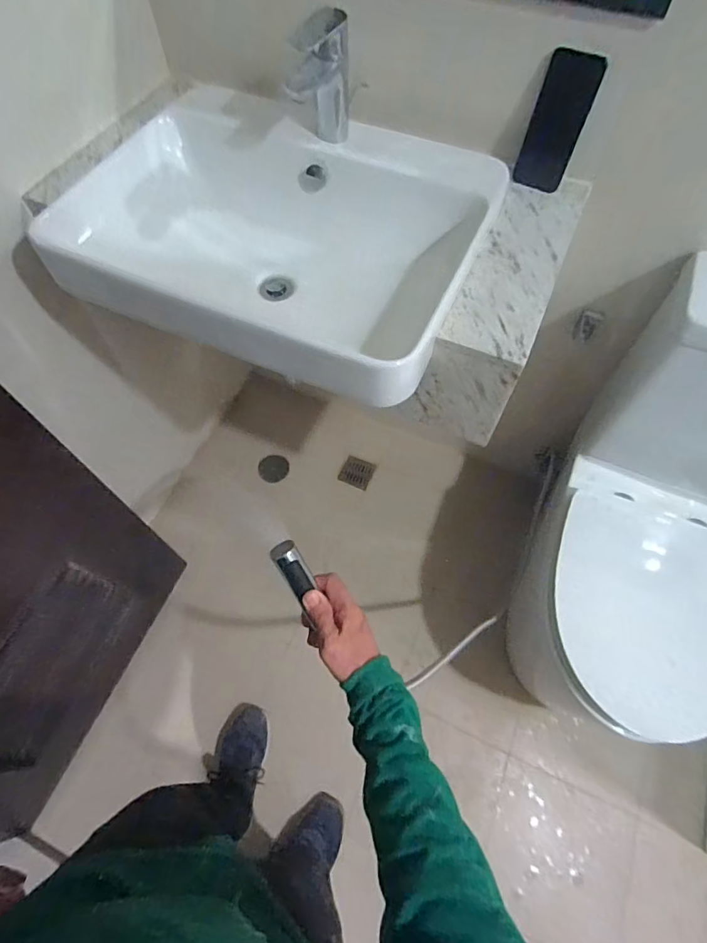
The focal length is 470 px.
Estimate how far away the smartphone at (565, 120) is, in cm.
68.4
